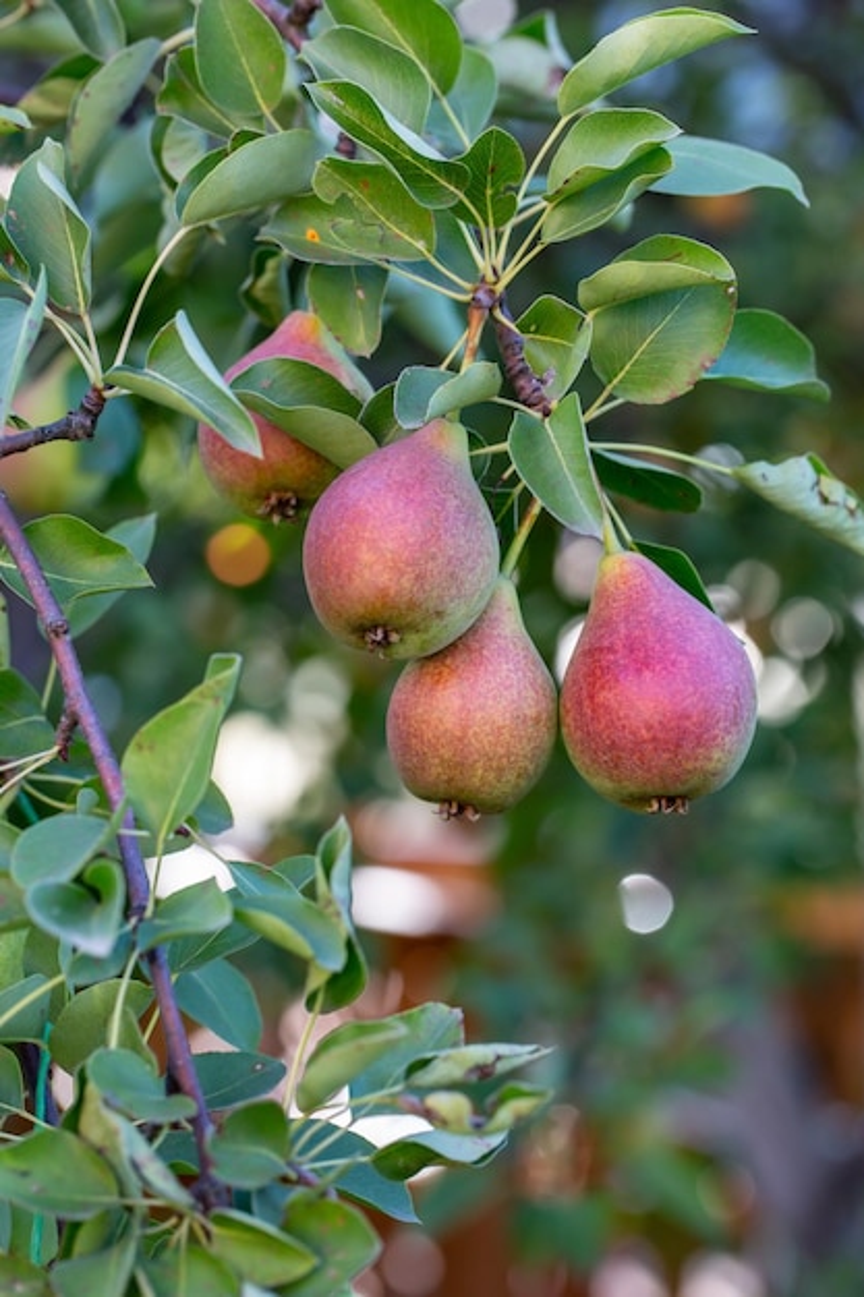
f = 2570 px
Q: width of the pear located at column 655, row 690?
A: 0.063 m
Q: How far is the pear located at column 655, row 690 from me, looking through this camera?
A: 0.825 m
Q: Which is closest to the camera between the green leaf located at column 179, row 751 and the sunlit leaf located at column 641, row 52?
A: the green leaf
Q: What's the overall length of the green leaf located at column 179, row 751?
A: 0.054 m
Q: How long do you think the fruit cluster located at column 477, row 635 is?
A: 0.203 m
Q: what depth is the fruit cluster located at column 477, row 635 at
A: 0.851 m
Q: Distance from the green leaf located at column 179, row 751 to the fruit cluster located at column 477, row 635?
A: 0.145 m
